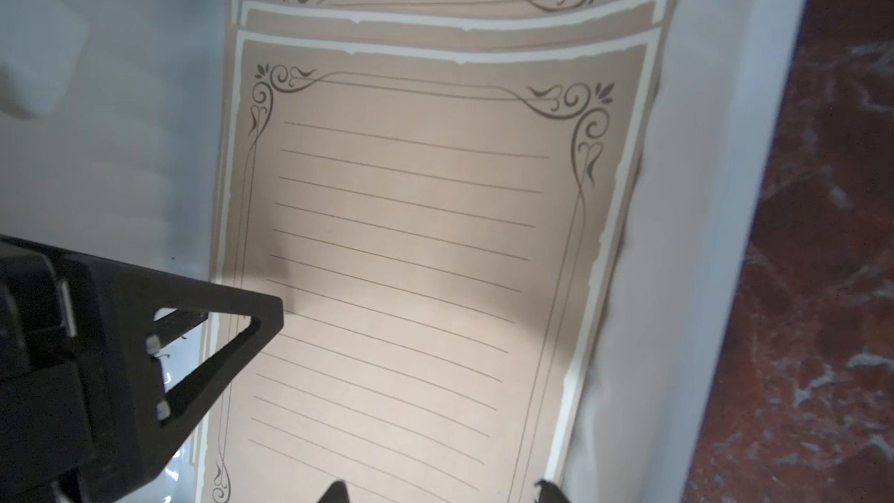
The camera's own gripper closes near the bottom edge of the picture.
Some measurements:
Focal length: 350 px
- Please estimate how far the paper at (488, 4) lies ahead of the gripper tips along its pointing axis. Measure in cm. Just the number.
= 11.0
- What planar move lines the claw up with the paper at (488, 4), no forward motion in cm? Just the number. Count left and down as positive.
= -1.8, -12.1
